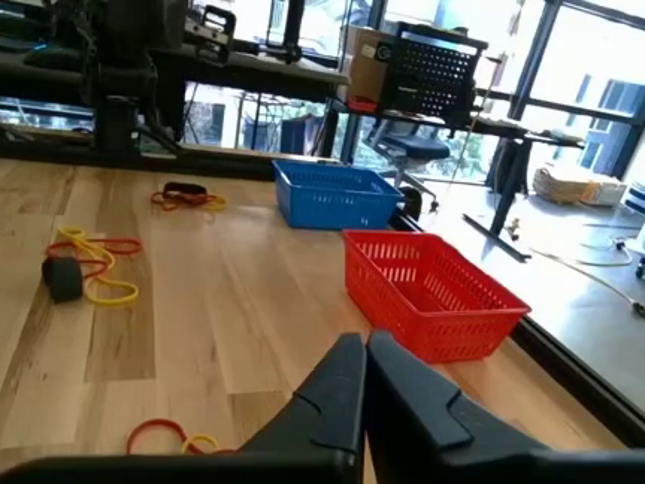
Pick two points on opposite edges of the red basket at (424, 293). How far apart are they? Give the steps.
Actual span: about 16.7 cm
Opposite edges: (344, 232), (493, 348)
Span in pixels = sqrt((493 - 344)^2 + (348 - 232)^2) = 189 px
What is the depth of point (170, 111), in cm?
93.5
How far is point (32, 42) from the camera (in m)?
1.04
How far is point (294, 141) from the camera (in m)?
3.28
